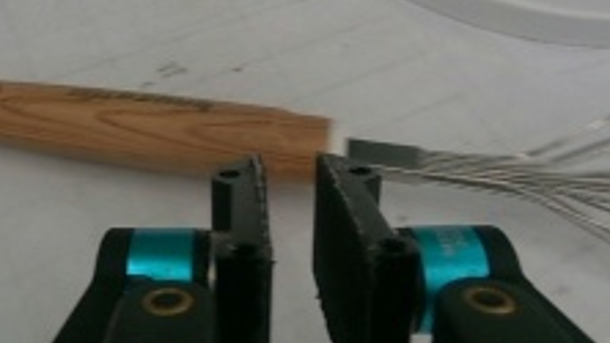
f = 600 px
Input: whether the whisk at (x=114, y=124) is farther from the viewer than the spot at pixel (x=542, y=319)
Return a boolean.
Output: True
